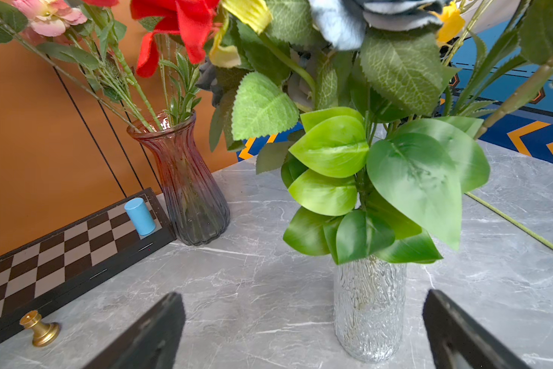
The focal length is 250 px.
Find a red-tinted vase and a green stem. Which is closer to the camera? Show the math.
Red-tinted vase: at (199, 211), depth: about 44.1 cm
Green stem: at (541, 239), depth: about 38.7 cm
Depths: 38.7 < 44.1
Closer: green stem
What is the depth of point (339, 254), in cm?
15.6
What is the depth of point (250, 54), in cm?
14.7
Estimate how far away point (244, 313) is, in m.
0.350
